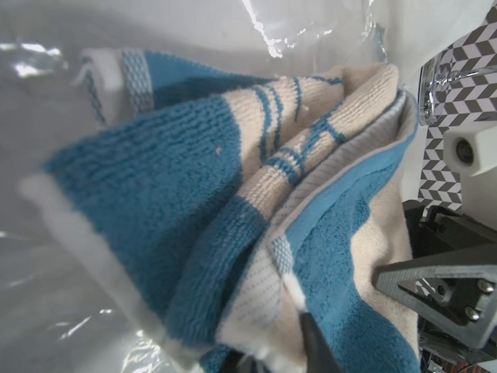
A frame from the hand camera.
Input: Is the towel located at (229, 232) right of the gripper or left of it?
Output: left
Input: Need the vertical delta between the gripper's pointing axis and the towel in end-effector coordinates. Report lengths in centimetres. Digits only. Use signs: + is up.
Output: 4.0
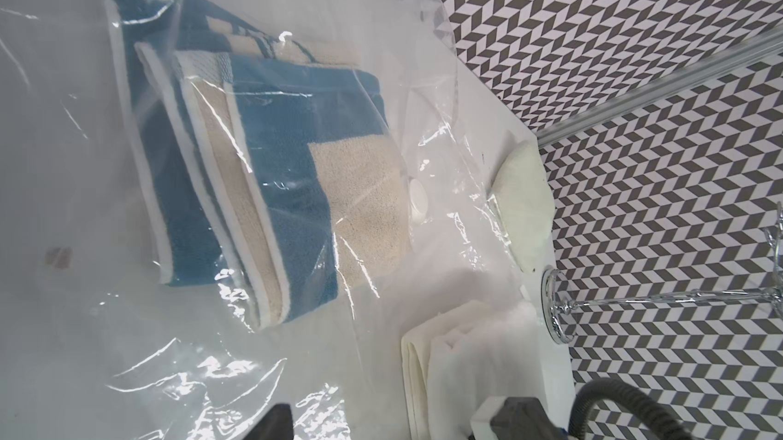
Input: Is the white towel located at (470, 364) right of the gripper or left of it?
Output: right
